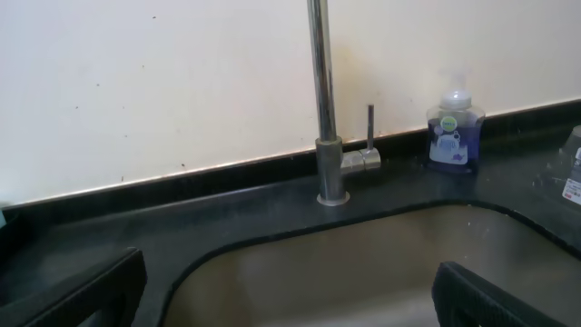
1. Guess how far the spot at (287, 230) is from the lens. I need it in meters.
0.401 meters
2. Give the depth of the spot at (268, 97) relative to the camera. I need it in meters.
0.477 meters
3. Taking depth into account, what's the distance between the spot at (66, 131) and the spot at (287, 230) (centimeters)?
36.6 centimeters
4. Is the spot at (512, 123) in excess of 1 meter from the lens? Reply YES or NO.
NO
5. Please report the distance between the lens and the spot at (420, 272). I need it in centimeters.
44.5 centimeters
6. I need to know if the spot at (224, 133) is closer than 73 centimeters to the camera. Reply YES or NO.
YES
